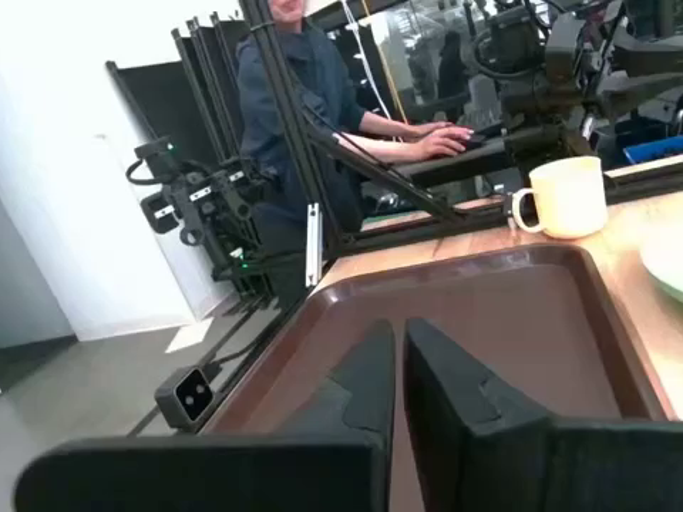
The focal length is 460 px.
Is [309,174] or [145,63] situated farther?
[145,63]

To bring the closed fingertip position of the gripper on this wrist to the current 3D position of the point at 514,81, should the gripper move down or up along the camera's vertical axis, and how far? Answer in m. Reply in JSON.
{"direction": "up", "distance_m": 0.247}

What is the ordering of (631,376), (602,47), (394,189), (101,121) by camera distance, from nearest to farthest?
(631,376)
(602,47)
(394,189)
(101,121)

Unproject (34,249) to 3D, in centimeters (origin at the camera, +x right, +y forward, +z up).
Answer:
(-215.0, 325.0, 4.5)

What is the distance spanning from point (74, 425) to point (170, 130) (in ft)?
5.86

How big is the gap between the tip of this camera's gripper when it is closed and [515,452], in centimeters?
6.3

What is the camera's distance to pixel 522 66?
0.59 m

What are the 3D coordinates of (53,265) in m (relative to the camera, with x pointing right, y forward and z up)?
(-2.028, 3.263, -0.065)

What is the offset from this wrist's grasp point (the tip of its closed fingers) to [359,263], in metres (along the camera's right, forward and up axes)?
(0.017, 0.661, 0.006)

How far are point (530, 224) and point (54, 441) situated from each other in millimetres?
2448

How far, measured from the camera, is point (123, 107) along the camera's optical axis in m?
2.85

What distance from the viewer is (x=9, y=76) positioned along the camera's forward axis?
108.64 inches

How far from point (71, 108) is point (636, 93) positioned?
3026mm

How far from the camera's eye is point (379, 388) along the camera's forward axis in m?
0.07

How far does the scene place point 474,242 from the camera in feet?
2.28

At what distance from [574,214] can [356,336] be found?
1.033 ft

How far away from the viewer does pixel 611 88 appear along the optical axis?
1.691 ft

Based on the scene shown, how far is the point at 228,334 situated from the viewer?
276.7 cm

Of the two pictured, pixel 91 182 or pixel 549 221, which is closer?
pixel 549 221

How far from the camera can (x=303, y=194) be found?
32.37 inches

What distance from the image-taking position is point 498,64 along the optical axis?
59.7 cm

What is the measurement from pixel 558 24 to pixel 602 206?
0.23 m

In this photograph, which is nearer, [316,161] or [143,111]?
[316,161]

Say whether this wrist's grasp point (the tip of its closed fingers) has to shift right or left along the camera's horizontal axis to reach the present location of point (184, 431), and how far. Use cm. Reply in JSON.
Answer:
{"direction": "left", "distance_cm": 16.6}

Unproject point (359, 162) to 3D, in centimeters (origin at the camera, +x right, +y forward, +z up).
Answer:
(2.9, 75.3, 15.2)

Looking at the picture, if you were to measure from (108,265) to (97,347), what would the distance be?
641 millimetres

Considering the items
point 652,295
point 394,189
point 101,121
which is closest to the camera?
point 652,295
